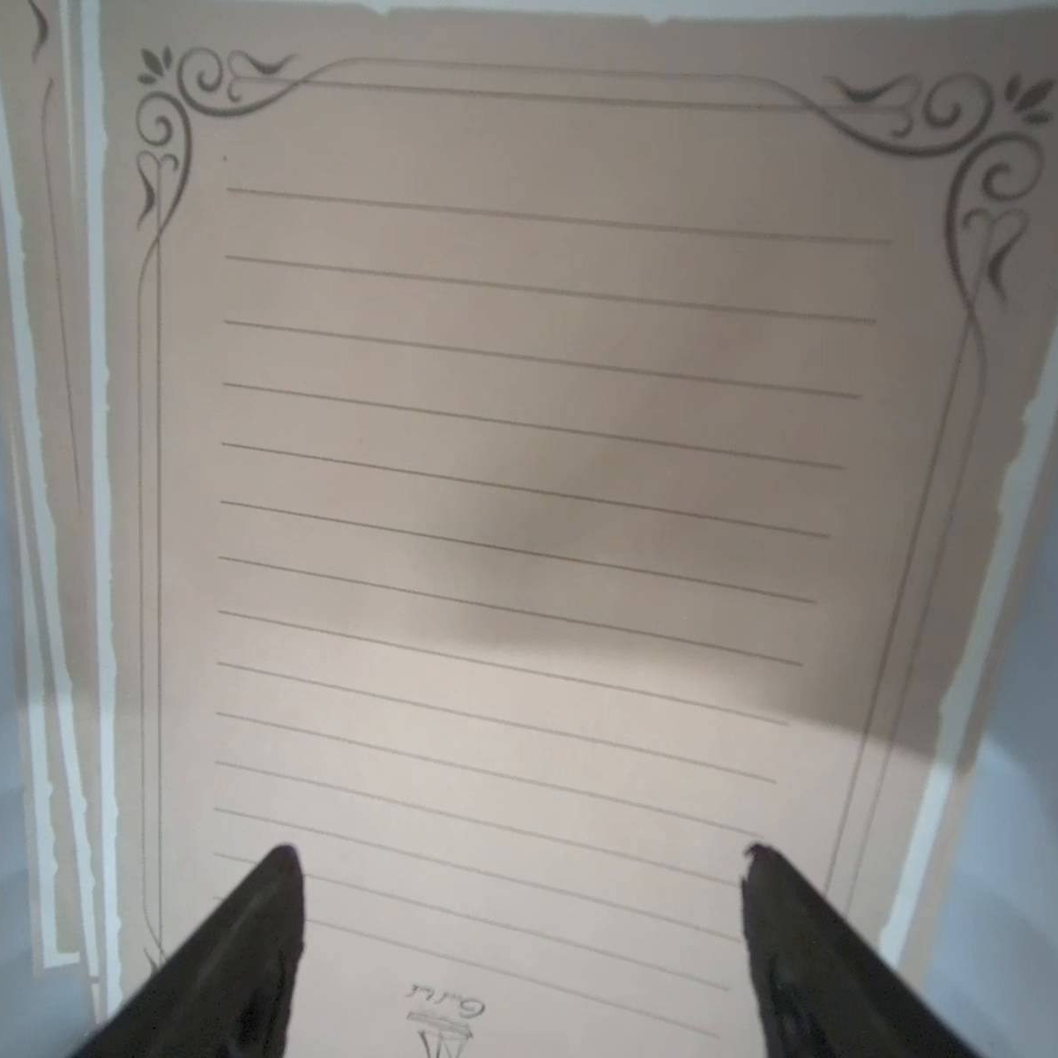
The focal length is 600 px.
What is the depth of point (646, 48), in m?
0.104
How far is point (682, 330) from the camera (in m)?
0.110
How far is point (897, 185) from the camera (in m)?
0.099
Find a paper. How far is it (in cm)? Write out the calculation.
Position in the image: (559, 361)
Edges: (59, 526), (1024, 529)
Apparent span = sqrt((1024 - 59)**2 + (529 - 526)**2) = 965 px
Physical span ~ 20.1 cm
Distance = focal length * physical span / apparent span = 600 * 20.1 / 965 = 12.5 cm
